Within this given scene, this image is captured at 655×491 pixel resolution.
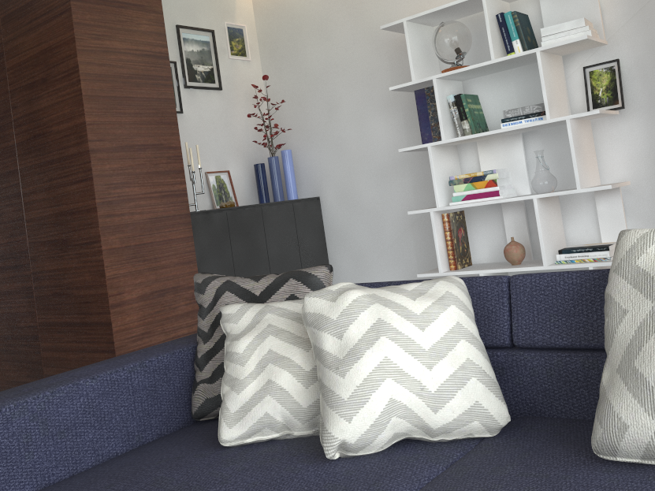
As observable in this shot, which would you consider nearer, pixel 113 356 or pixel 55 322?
pixel 113 356

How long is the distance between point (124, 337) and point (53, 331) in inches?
21.5

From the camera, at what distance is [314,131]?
4.70 meters

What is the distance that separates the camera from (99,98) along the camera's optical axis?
11.3 ft

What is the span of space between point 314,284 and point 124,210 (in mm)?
1873

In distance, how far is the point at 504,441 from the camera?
146 cm

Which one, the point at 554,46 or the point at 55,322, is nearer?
the point at 554,46

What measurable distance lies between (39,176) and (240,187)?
136 cm

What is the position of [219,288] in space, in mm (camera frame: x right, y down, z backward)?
(-302, 117, -1992)

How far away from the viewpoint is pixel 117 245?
347 centimetres

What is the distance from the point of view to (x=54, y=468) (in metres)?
1.68

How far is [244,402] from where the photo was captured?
1630 mm

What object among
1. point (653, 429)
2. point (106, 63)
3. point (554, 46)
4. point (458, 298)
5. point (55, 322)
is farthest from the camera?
point (55, 322)

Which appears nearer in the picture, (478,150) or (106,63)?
(106,63)

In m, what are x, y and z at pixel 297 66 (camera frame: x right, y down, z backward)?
(-0.21, -1.23, -4.72)

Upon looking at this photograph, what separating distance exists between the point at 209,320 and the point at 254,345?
0.30m

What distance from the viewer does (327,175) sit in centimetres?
468

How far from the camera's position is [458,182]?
374 centimetres

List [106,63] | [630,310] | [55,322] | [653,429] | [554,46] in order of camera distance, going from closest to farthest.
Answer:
[653,429] → [630,310] → [554,46] → [106,63] → [55,322]

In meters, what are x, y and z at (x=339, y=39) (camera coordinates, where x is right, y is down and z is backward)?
(0.08, -1.35, -4.46)

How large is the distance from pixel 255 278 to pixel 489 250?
2295 millimetres

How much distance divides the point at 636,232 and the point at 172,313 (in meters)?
2.75

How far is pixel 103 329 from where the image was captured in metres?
3.48
